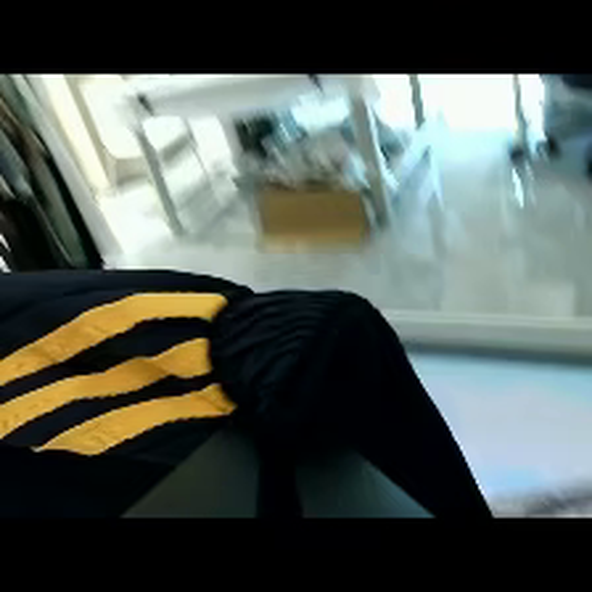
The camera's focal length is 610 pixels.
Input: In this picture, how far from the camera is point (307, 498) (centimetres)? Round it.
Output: Approx. 12 cm
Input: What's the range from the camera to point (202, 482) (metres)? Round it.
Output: Approx. 0.11 m
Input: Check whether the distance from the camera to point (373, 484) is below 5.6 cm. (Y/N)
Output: N
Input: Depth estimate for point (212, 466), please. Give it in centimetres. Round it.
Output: Approx. 12 cm
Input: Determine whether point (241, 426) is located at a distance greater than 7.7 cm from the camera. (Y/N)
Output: Y
